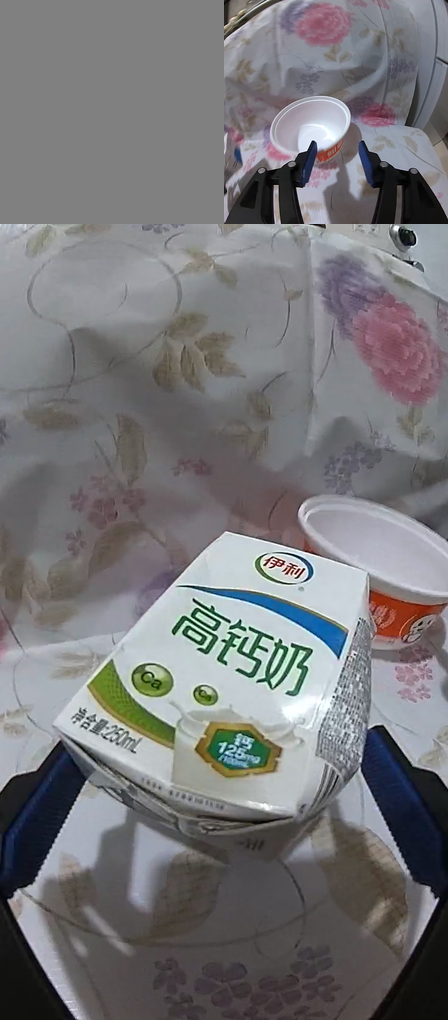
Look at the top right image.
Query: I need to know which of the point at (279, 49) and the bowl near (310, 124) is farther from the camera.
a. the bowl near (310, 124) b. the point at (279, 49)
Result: a.
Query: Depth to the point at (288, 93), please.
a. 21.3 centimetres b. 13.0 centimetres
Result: a.
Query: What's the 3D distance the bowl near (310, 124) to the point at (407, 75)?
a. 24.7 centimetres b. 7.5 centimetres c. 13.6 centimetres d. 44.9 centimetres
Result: a.
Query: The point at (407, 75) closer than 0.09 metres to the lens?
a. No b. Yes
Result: a.
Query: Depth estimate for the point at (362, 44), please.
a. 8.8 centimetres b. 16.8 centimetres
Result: b.
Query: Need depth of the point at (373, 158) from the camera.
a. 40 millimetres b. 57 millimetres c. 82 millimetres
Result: c.
